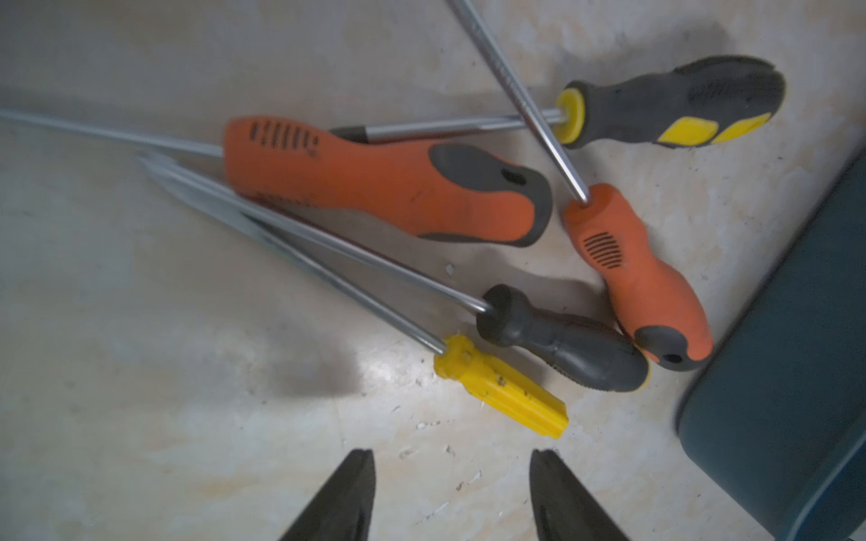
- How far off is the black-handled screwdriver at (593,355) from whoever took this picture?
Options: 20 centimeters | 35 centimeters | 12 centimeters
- 12 centimeters
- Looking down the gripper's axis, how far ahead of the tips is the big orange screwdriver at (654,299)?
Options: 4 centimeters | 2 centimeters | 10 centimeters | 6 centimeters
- 4 centimeters
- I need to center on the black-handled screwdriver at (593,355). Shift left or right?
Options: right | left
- right
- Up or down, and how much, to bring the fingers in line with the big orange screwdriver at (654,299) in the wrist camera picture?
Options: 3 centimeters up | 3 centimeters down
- 3 centimeters up
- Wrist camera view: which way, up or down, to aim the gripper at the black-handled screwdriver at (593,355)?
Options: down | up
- up
